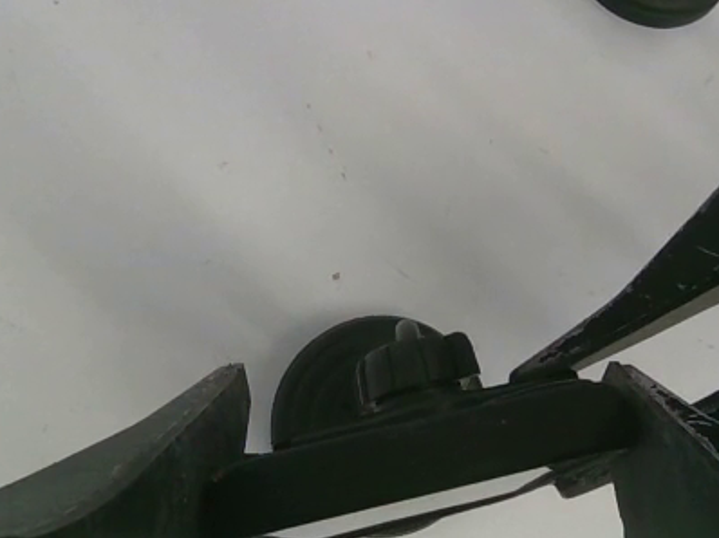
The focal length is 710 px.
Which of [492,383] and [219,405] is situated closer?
[219,405]

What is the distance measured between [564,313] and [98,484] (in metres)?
0.330

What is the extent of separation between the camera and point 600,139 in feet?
1.353

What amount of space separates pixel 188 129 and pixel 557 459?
1.060 feet

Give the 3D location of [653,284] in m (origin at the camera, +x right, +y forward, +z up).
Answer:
(0.067, 0.153, -0.004)

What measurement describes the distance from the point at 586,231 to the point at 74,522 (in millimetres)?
359

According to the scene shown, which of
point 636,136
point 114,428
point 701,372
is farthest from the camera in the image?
point 636,136

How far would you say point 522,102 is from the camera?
0.414 meters

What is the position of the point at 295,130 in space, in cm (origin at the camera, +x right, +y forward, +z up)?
(-3.5, 40.0, 7.6)

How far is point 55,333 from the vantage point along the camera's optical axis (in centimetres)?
36.6

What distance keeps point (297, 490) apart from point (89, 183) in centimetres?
30.5

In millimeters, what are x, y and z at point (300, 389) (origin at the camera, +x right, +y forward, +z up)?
(-28, 348, -60)

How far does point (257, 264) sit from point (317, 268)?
31mm

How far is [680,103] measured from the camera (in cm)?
42.2

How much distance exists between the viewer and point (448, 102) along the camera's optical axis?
0.411 meters

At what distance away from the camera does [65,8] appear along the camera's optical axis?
0.410m

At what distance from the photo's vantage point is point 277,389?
36.6 cm

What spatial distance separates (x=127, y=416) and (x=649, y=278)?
282 mm

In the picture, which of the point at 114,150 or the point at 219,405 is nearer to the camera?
the point at 219,405

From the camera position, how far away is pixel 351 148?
40.0cm

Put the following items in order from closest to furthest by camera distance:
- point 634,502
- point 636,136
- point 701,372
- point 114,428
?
point 634,502 < point 114,428 < point 701,372 < point 636,136

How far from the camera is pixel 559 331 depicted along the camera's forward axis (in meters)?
0.383

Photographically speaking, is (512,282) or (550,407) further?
(512,282)
